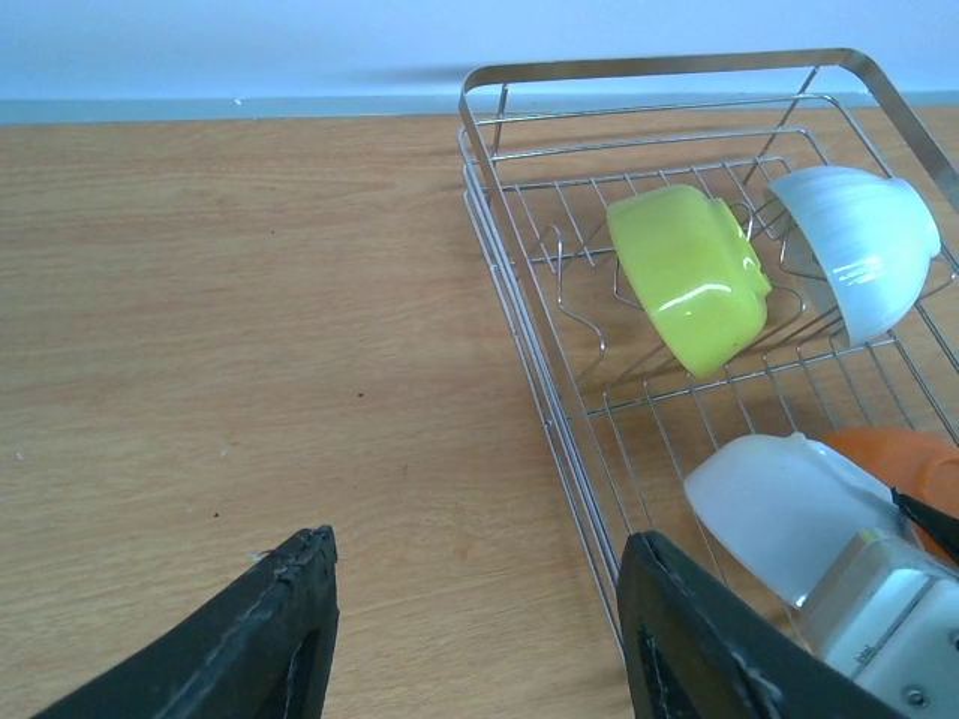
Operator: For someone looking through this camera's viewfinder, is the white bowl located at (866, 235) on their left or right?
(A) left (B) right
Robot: (B) right
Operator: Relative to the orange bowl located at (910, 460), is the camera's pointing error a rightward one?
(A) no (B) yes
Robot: (A) no
